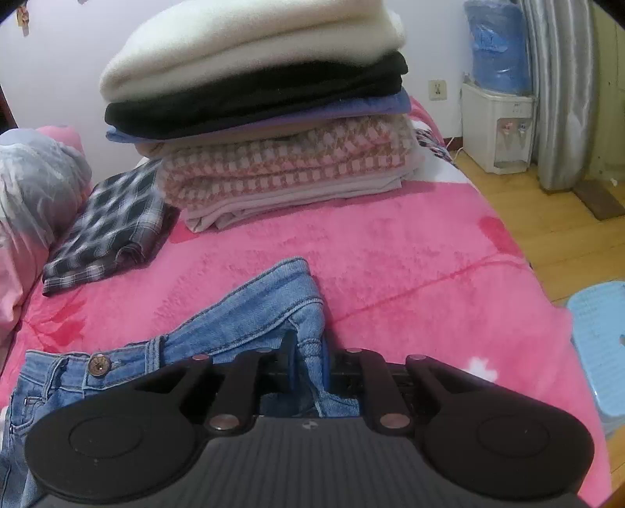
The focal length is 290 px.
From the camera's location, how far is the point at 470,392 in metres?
0.060

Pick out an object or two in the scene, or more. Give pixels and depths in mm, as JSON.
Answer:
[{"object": "pink bed", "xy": [409, 250], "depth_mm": 185}, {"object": "jeans", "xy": [250, 312], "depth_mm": 148}]

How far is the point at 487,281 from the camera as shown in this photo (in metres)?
0.153

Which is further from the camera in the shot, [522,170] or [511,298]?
[522,170]

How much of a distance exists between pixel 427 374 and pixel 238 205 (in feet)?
0.717

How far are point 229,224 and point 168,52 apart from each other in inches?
6.59

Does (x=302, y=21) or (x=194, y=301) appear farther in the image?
(x=194, y=301)

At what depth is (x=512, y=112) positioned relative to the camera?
796mm

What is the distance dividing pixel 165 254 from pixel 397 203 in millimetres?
222

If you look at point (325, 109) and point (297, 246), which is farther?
point (297, 246)

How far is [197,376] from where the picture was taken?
0.075m

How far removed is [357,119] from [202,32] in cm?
12.6

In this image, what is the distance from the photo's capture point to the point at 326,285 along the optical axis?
183mm

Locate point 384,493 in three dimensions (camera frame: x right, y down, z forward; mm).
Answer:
(12, 37, 36)

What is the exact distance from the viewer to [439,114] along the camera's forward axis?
42.42 inches

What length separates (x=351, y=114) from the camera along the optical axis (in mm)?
178

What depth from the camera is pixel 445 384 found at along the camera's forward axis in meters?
0.073

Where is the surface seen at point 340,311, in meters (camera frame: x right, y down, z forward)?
(0.018, 0.025, 0.167)
